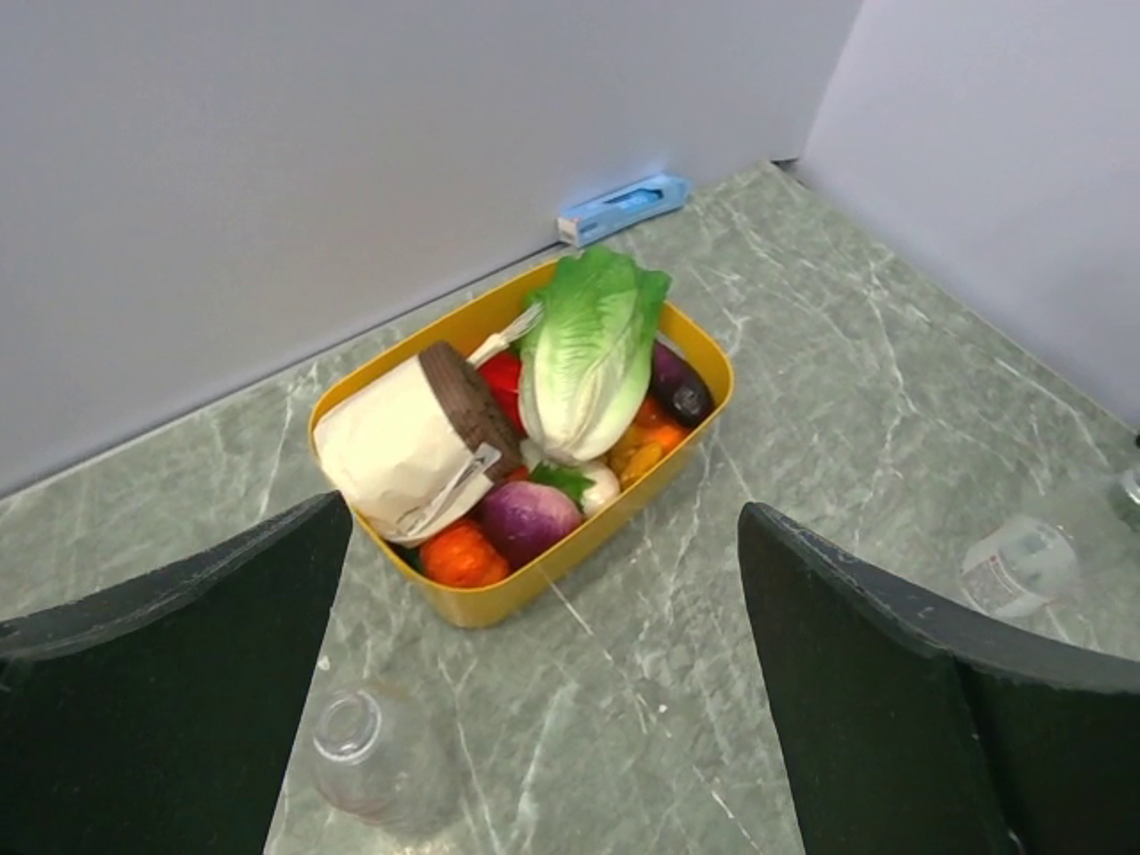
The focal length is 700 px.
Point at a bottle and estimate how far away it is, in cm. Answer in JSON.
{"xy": [382, 761], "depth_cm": 33.6}
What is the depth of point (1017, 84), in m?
0.703
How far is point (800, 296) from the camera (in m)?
0.794
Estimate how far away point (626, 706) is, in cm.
52.6
